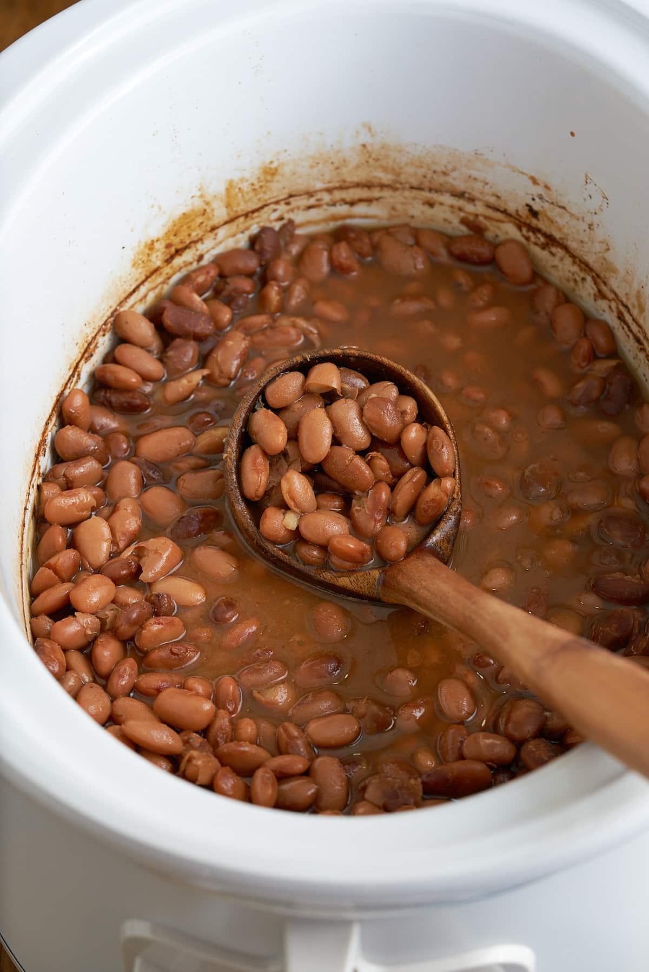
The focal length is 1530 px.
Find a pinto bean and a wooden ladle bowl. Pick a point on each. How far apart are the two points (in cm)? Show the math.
Pinto bean: pixel (457, 779), depth ≈ 37.4 cm
Wooden ladle bowl: pixel (281, 556), depth ≈ 41.0 cm
Gap in the image plane ≈ 6.9 cm
Depth gap = 41.0 − 37.4 = 3.6 cm
Total distance = √(gap in the image plane² + depth gap²) = √(6.9² + 3.6²) = 7.8 cm
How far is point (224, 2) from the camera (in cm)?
43.4
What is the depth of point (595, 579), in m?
0.412
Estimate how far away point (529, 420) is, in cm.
44.2
